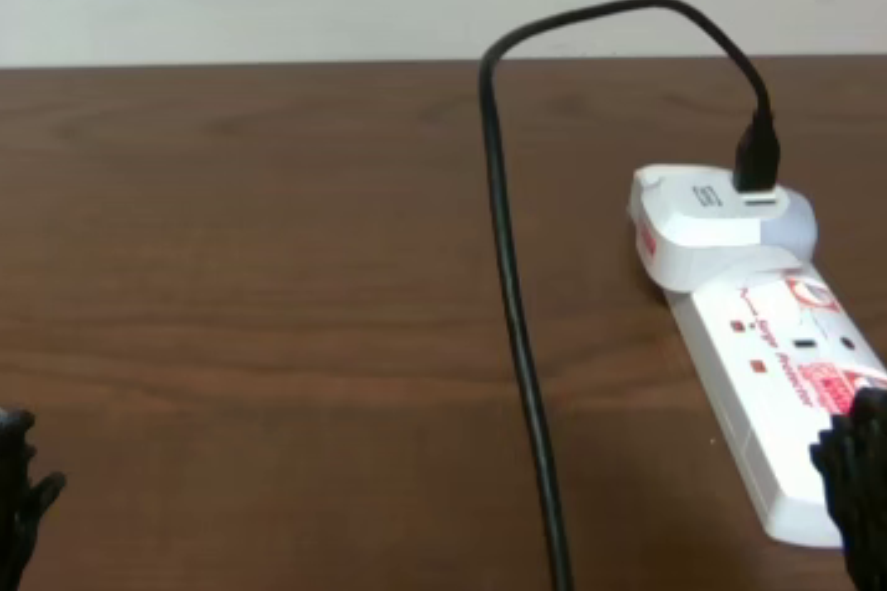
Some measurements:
you're the gripper. is the white adapter seen at (783, 358) less than 0.2 m from your fingertips?
A. No
B. Yes
A.

